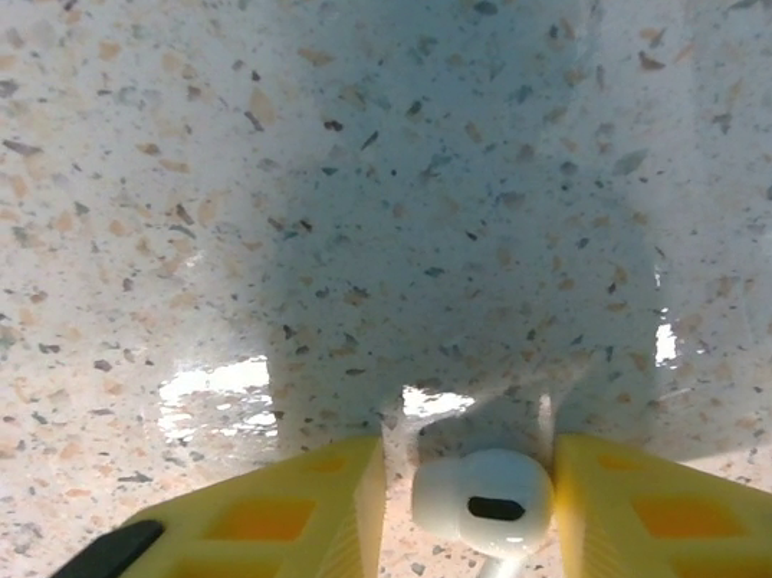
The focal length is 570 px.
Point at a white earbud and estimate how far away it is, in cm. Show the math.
Position in the image: (485, 498)
Edges: (443, 459), (534, 551)
Span in pixels = √((534 - 443)² + (551 - 459)²) = 129 px
True span ≈ 1.9 cm
Distance = focal length × true span / span in pixels = 570 × 1.9 / 129 = 8.4 cm
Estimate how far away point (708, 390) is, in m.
0.089
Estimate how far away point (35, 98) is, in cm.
6.9
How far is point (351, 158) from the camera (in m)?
0.073
